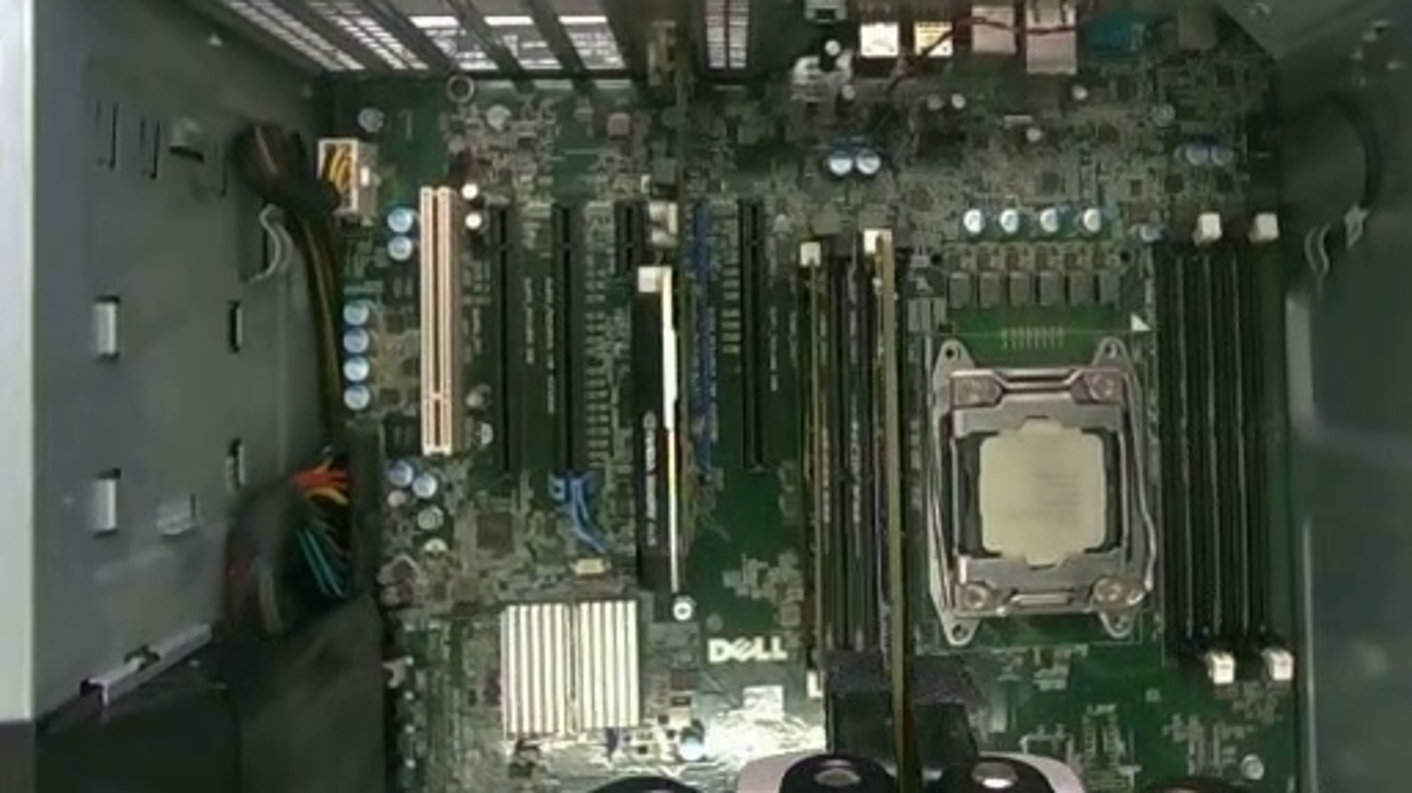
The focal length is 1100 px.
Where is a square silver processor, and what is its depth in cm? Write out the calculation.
Location: (1041, 491)
Opposite edges: (1038, 419), (1047, 564)
Apparent span = sqrt((1047 - 1038)^2 + (564 - 419)^2) = 145 px
True span ≈ 4.9 cm
Depth = focal length * true span / apparent span = 1100 * 4.9 / 145 = 37.2 cm
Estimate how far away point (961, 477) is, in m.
0.368
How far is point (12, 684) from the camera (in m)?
0.210
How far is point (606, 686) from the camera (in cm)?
35.3
